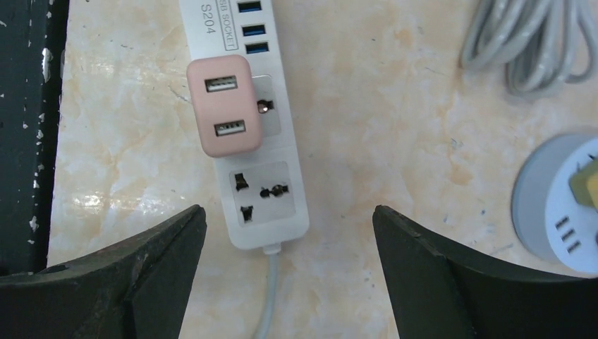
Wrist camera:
Prompt: Please state whether the white power strip near (229, 25) is down or up from the yellow plug near (584, 180) in the image frame.
Response: Up

Prompt: gripper close to the yellow plug near (584, 180): should it move right or left to line up?
Response: Right

Prompt: Which horizontal direction does the yellow plug near (584, 180) take toward the white power strip near (229, 25) in this image, right or left?
Response: Left

Prompt: If the gripper moves 3.4 cm straight forward, do its fingertips undershoot the position level with the yellow plug near (584, 180)?
Response: Yep

